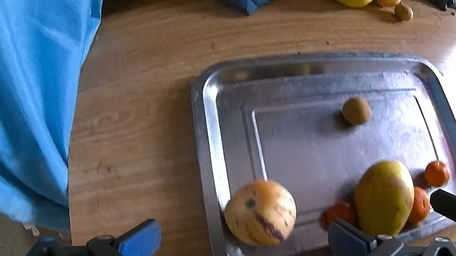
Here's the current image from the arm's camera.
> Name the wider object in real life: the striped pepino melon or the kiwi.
the striped pepino melon
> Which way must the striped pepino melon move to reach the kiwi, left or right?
right
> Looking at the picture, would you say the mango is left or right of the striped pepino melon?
right
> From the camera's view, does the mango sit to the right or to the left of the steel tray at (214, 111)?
right
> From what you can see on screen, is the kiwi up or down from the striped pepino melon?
up
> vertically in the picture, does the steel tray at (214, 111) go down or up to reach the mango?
down
